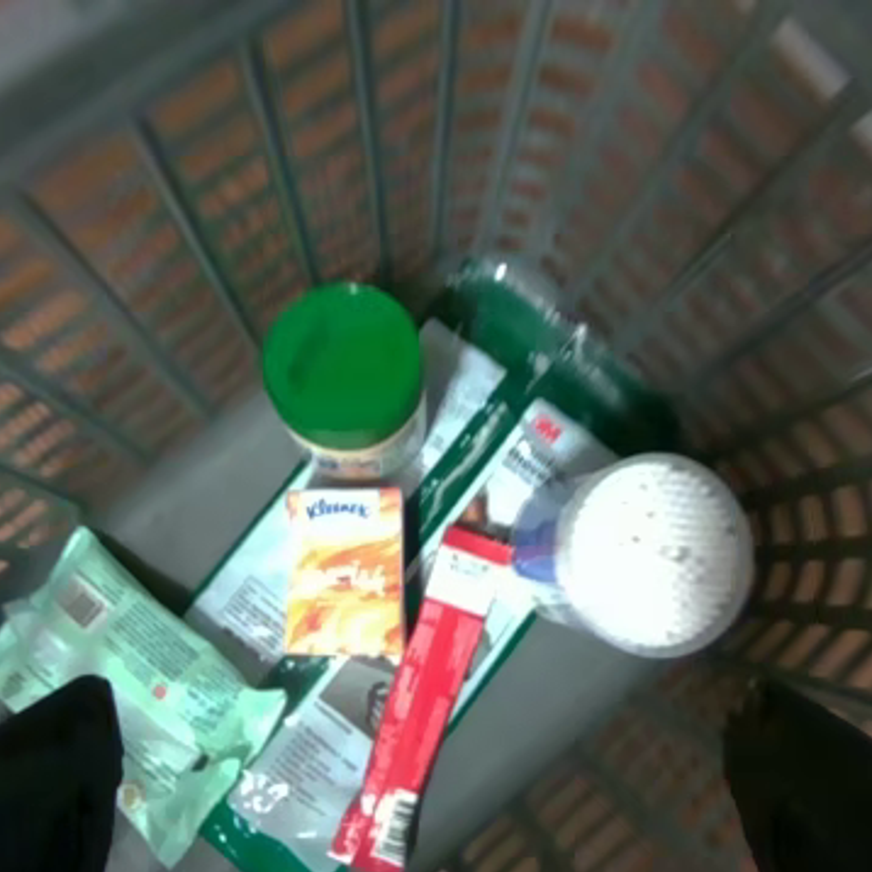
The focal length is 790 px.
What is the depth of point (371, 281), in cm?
38.0
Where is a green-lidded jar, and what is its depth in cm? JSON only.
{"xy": [339, 351], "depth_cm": 32.4}
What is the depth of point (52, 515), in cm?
35.8
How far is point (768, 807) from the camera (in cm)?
8.6
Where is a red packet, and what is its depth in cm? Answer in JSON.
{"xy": [471, 561], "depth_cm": 37.9}
